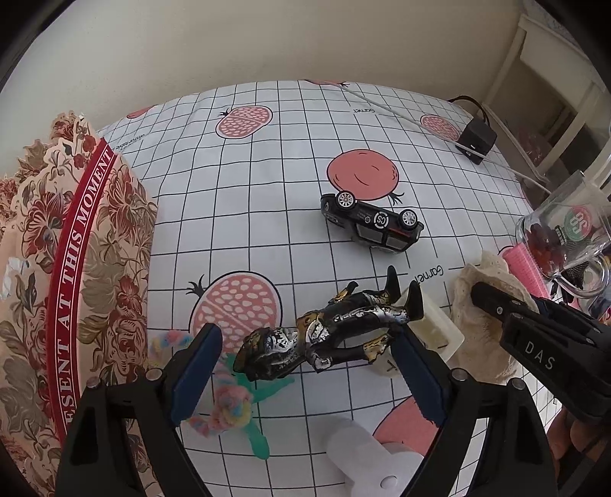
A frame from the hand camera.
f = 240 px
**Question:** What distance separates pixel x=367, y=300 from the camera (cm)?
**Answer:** 12.3 centimeters.

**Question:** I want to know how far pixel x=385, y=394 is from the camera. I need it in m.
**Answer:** Around 0.130 meters.

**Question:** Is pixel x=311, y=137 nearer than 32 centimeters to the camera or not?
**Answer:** Yes.

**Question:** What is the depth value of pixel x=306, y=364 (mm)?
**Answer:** Looks like 137 millimeters.

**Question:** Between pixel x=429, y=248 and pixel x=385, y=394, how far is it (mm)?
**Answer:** Roughly 116 millimeters.

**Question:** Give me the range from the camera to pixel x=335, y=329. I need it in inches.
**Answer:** Depth: 4.4 inches.

